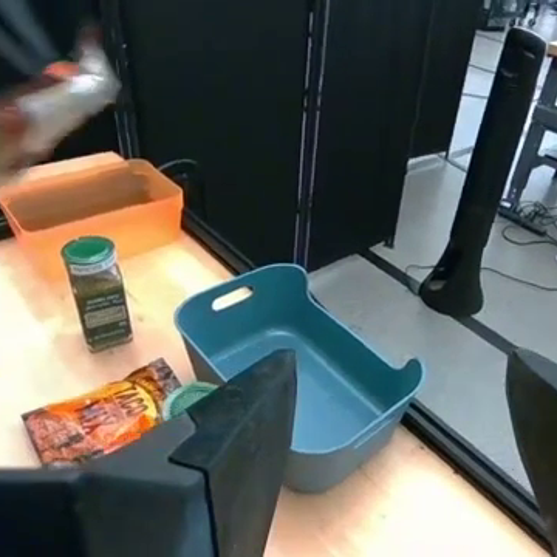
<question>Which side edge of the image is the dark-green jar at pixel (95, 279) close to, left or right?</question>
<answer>Left.</answer>
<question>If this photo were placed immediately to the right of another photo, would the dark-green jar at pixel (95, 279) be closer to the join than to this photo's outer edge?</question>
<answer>Yes.</answer>
